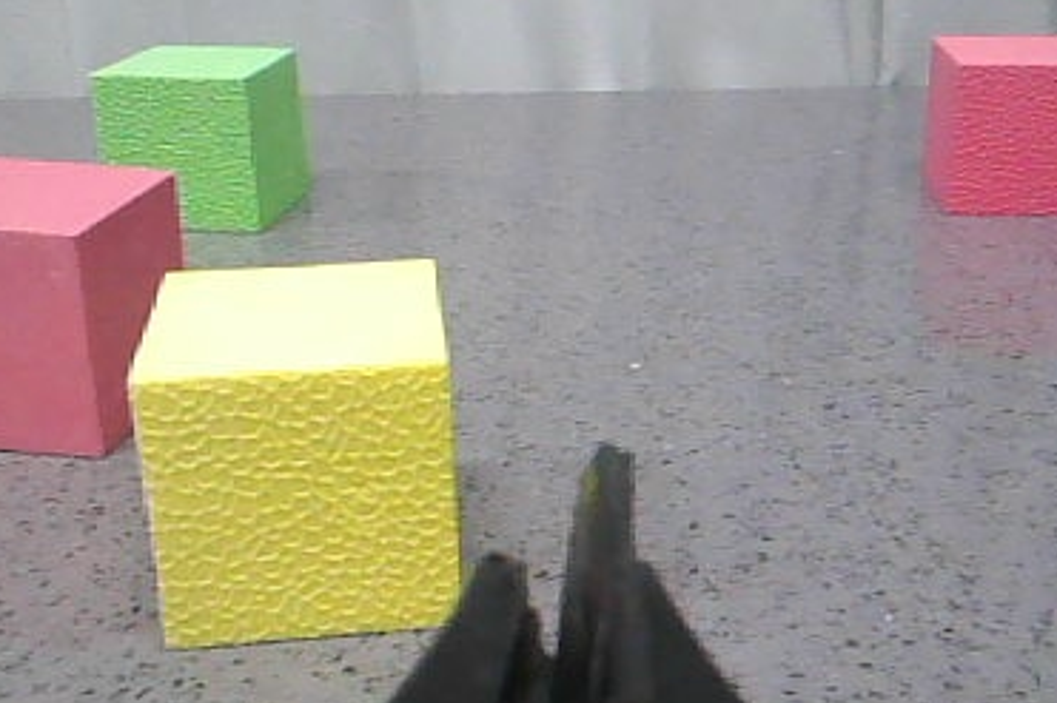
Prompt: Shove the yellow cube at [294, 416] away from the red cube at [9, 268]: does it go left or right in this picture?
Response: right

Prompt: If a sheet were pulled sideways across the picture so it covered the red cube at [9, 268] before the yellow cube at [294, 416], which side would it come from, left or right?
Response: left

